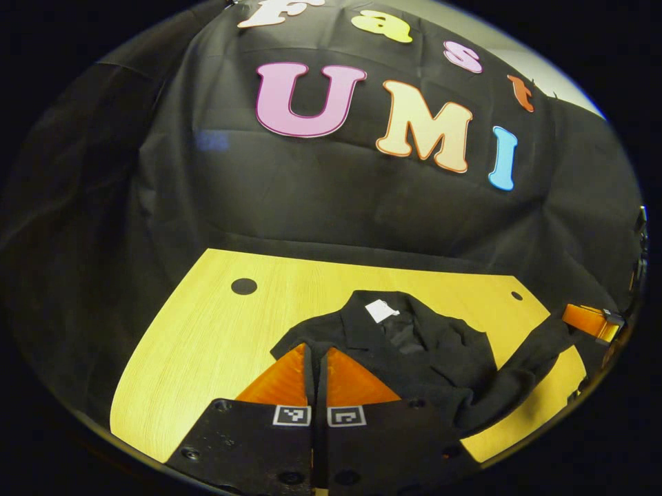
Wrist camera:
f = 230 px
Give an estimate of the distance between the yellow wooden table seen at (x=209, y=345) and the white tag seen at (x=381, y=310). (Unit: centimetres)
30.7 centimetres

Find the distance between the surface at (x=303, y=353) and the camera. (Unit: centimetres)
12.7 centimetres

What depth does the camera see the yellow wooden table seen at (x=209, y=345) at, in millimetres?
252 millimetres

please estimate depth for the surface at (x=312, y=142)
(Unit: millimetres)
547 millimetres

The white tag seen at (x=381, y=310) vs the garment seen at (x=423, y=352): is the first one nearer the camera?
no

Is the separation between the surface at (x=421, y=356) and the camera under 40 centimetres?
yes

